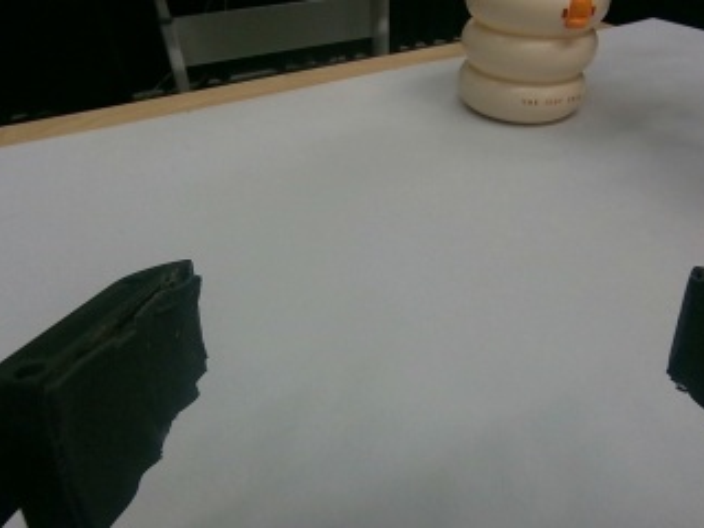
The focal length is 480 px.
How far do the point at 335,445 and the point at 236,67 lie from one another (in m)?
2.173

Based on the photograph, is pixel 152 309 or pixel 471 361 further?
pixel 471 361

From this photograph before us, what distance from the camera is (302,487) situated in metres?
0.163

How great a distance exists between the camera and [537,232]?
0.261m

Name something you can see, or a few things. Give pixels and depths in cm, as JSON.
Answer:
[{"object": "holder", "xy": [524, 60], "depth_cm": 33.0}]

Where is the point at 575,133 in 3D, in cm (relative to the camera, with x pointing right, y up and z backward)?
(17.1, 10.0, -35.1)

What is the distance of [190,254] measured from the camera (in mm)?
260

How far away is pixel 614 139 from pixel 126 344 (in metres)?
0.370

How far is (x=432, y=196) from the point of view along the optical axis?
0.292 m

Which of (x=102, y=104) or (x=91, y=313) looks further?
(x=102, y=104)

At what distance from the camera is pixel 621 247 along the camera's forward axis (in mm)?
248

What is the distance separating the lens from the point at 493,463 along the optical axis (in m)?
0.164

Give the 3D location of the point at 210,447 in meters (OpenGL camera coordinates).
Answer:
(-0.050, -0.066, -0.175)

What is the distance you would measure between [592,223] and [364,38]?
5.799 feet

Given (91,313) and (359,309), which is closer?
(91,313)

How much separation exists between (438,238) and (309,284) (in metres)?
0.077

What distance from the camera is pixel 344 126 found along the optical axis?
37.1cm

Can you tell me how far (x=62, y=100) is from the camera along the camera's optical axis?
5.479 ft
